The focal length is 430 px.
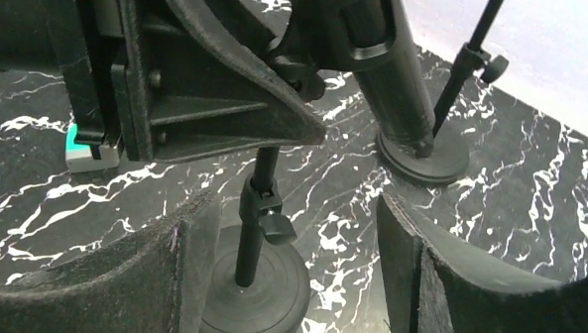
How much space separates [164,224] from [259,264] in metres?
0.27

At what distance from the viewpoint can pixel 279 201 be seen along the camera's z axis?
262 millimetres

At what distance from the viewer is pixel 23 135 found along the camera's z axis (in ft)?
1.46

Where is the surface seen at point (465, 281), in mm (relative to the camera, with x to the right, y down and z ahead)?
(27, 18, 67)

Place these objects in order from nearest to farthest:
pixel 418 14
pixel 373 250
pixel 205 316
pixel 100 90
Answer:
pixel 100 90, pixel 205 316, pixel 373 250, pixel 418 14

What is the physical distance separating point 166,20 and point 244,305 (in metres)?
0.26

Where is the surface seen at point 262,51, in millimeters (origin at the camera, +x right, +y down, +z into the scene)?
(-14, -53, 197)

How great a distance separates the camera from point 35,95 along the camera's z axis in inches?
19.03

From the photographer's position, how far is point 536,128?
0.56 metres

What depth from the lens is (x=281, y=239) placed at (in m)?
0.26

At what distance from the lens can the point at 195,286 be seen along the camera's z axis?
12.3 cm

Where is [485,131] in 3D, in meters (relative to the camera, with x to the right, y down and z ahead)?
(0.250, -0.046, 0.545)

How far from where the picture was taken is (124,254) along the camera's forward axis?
3.65 inches

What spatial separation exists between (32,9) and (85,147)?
0.30 metres

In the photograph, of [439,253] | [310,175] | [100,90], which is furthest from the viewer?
[310,175]

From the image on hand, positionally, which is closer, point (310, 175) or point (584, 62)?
point (310, 175)

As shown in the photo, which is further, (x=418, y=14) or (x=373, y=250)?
(x=418, y=14)

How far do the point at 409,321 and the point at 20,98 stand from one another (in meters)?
0.51

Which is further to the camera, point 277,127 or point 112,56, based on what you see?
point 277,127

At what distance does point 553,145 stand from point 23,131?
62.6cm

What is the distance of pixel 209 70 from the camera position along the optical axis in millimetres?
166

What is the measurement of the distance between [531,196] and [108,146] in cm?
46.7

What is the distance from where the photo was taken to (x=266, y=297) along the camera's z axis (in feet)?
1.17
